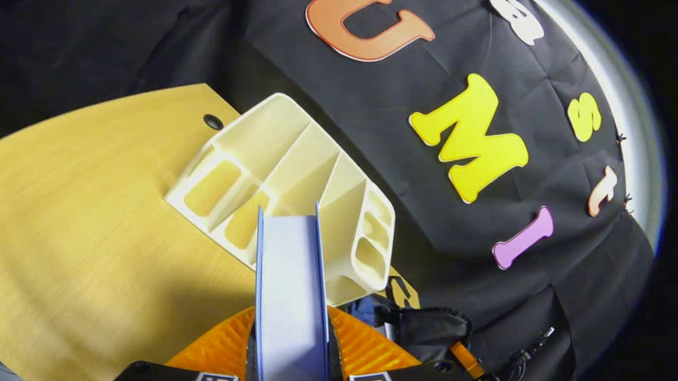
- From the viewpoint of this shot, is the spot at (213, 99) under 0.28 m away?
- Nope
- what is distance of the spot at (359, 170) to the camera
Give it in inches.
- 19.7 in
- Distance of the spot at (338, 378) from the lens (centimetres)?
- 6.7 cm
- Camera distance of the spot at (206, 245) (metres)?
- 0.299 m
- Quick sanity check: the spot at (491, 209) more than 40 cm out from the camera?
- Yep
